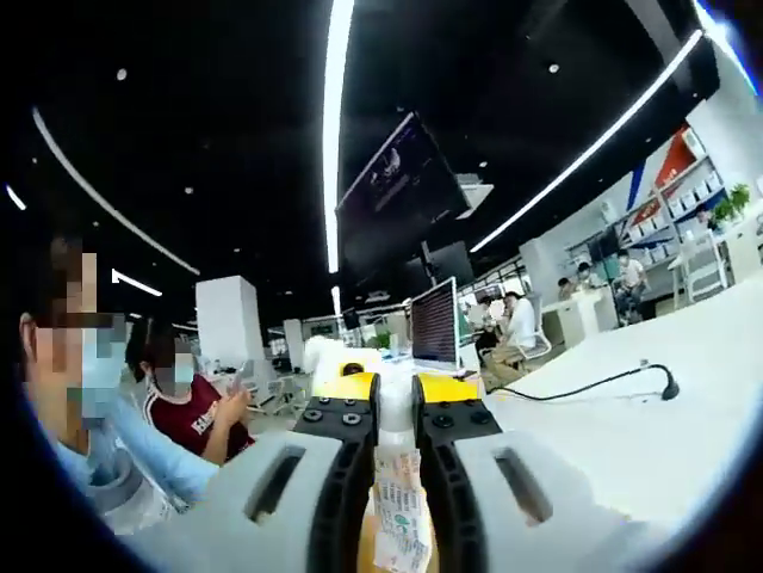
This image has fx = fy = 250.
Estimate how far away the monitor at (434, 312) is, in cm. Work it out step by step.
Physical size ≈ 22.2 cm
Edge pixels: (433, 287), (436, 360)
Apparent size = √((436 - 433)² + (360 - 287)²) = 73 px
Depth = focal length · physical size / apparent size = 250 · 22.2 / 73 = 76.0 cm
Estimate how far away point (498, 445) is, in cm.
5.1
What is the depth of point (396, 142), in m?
0.729
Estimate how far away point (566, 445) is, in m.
0.238
